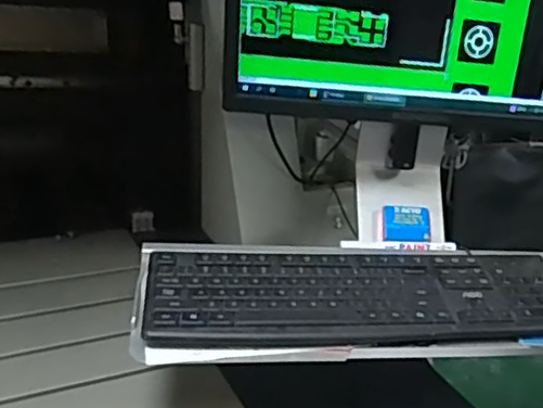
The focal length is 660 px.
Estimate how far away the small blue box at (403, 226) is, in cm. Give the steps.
Endpoints: (381, 224), (430, 224)
Real size ≈ 6.0 cm
Size in pixels = 430 − 381 = 49 px
Depth = focal length × real size / size in pixels = 660 × 6.0 / 49 = 80.8 cm
